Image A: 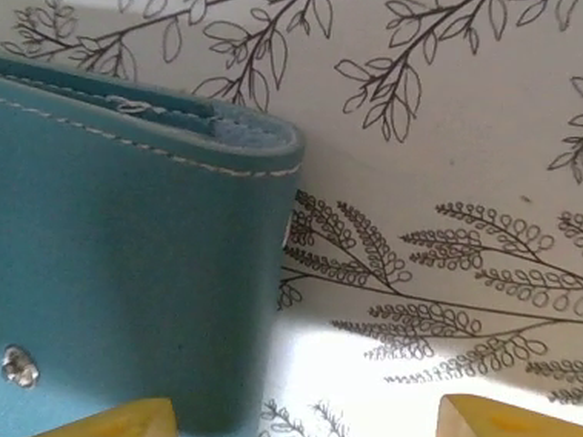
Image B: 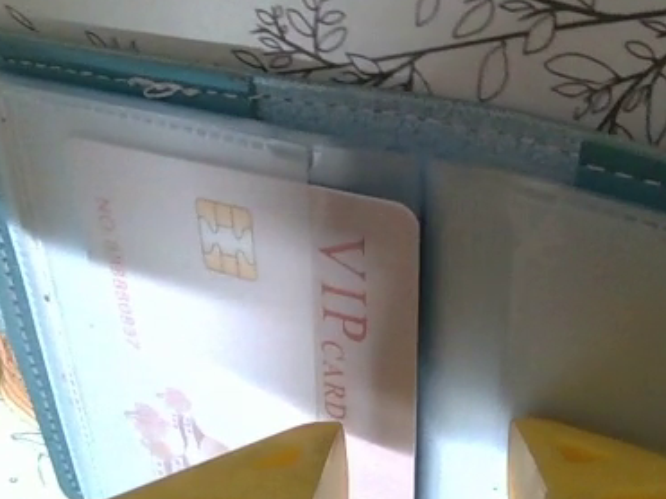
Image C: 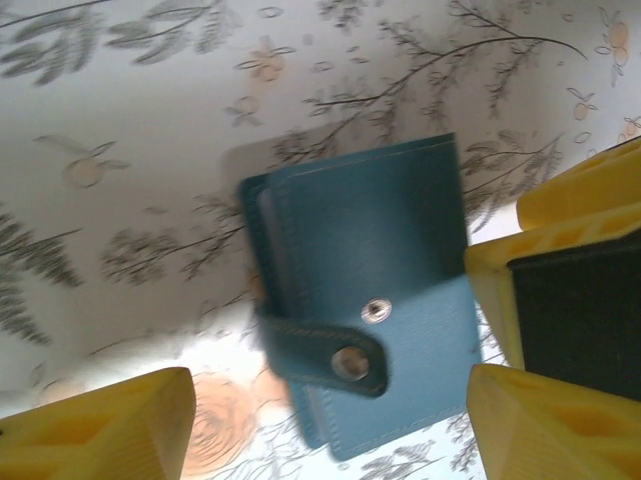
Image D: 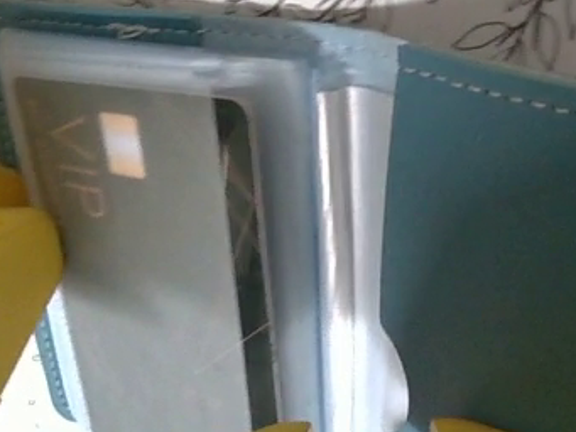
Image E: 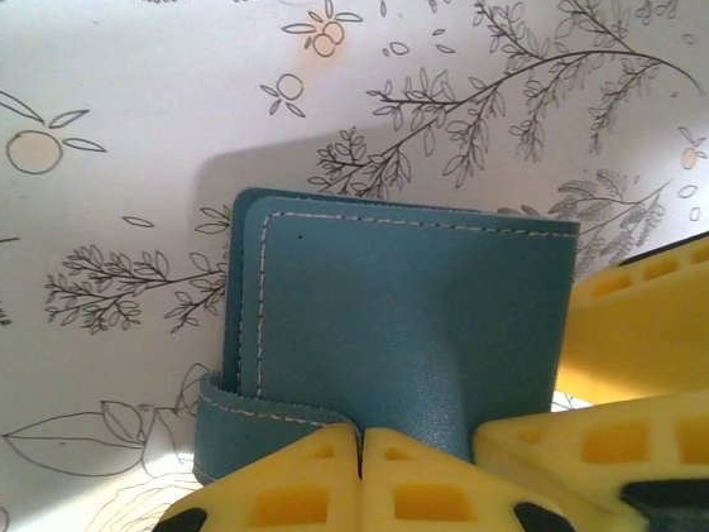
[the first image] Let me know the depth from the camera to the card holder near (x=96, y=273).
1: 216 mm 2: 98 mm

2

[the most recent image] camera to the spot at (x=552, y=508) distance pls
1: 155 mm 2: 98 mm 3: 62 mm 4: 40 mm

3

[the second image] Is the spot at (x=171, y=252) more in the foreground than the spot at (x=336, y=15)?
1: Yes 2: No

2

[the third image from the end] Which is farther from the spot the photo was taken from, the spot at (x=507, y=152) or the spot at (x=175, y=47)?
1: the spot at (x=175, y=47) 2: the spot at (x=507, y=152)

2

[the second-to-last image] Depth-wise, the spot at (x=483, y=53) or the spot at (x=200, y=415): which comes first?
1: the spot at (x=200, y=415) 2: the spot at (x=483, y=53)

2

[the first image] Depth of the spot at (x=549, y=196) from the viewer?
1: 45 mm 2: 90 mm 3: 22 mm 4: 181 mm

2

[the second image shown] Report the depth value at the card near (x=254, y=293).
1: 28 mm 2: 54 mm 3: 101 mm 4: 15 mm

3

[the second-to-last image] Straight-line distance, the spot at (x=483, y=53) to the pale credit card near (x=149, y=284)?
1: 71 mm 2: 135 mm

1

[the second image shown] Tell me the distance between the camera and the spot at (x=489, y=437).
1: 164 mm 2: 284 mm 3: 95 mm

3

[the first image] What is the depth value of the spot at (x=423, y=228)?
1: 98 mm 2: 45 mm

1

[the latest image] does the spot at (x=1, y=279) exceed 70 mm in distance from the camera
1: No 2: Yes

2

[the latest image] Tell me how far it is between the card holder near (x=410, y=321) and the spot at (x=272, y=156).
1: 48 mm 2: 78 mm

1

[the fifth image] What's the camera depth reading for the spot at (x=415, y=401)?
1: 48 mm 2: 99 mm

2

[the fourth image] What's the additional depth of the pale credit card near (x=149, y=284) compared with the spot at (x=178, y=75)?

21 mm

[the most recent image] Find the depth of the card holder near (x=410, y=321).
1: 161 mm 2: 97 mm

2

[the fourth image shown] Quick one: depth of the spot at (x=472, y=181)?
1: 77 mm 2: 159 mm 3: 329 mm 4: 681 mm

1

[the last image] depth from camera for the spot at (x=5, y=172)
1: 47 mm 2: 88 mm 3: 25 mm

2

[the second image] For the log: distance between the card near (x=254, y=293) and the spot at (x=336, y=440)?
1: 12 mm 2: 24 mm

2

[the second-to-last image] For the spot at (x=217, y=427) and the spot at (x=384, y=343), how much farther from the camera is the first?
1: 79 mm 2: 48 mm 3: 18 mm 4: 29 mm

4

